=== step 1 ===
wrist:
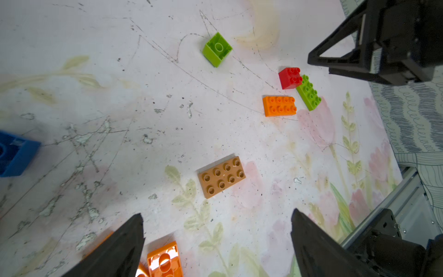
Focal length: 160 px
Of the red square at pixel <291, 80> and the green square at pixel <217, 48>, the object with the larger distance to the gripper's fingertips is the red square.
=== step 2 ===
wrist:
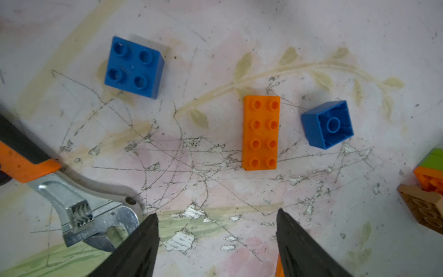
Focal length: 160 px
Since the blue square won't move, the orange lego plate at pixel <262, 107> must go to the left in the image to meet it.
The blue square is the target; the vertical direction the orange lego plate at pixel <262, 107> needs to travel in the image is up.
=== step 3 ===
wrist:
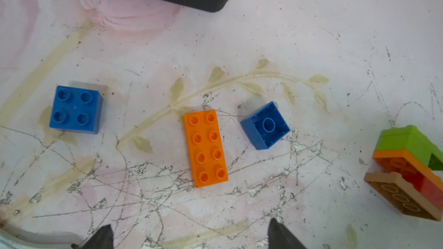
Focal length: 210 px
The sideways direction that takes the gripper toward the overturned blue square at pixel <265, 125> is right.
